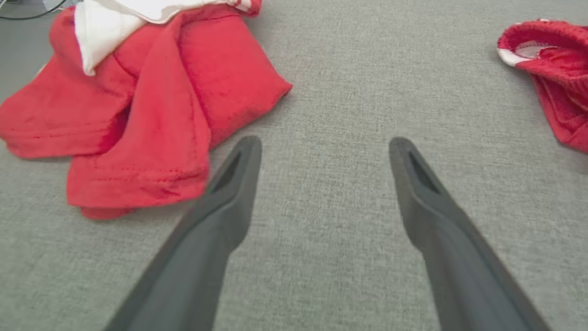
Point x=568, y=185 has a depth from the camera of 0.159 meters.
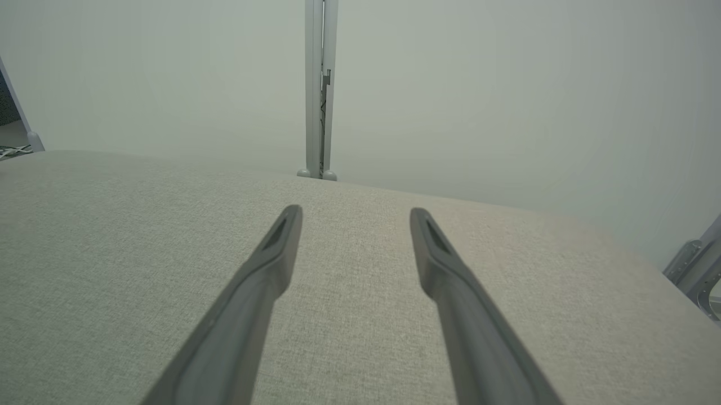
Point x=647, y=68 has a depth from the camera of 0.540 meters.
